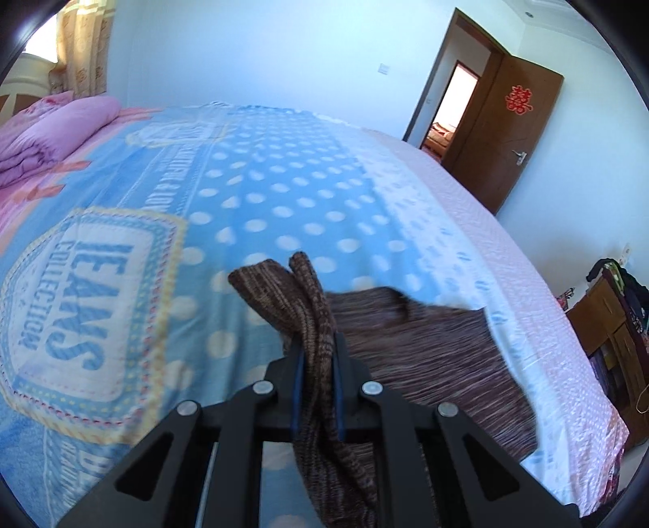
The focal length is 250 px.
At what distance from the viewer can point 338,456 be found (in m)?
0.087

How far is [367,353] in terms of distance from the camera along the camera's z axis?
0.247 m

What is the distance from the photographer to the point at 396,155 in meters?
0.834

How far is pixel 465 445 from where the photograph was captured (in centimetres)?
4.8

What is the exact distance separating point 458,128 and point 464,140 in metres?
0.213

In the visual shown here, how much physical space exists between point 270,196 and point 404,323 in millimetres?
294

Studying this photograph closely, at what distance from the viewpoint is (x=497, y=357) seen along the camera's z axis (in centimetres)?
28.1

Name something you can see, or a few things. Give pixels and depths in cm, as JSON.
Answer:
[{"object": "bed", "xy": [259, 202], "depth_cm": 38.6}]

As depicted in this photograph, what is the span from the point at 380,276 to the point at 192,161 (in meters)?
0.430

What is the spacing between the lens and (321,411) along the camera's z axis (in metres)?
0.099

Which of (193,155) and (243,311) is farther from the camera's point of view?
(193,155)

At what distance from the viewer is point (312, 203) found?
424 millimetres

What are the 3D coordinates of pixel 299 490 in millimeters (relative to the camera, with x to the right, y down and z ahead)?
(-14, 173, 146)

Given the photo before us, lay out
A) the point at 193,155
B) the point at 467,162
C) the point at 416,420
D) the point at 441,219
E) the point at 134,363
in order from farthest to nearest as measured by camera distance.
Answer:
the point at 467,162
the point at 441,219
the point at 193,155
the point at 134,363
the point at 416,420

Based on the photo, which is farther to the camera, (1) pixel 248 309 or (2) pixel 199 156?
(2) pixel 199 156

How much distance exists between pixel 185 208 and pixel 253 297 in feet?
0.921

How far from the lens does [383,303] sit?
29.9 cm

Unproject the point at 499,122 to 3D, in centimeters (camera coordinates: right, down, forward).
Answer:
(181.7, -152.6, 160.4)
